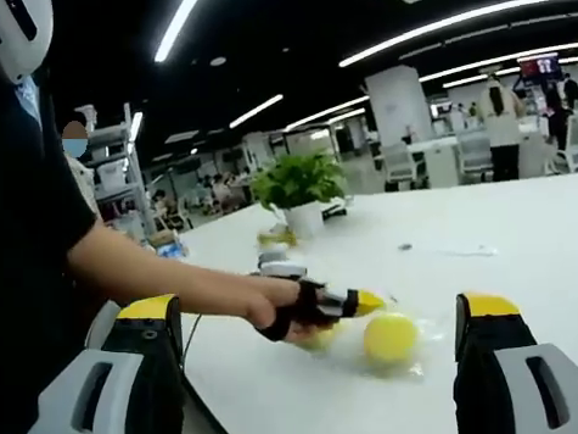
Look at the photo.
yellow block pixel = (389,338)
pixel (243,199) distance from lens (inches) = 210.6
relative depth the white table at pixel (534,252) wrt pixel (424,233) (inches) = -13.1
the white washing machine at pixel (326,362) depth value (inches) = not in the image
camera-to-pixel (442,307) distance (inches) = 14.7
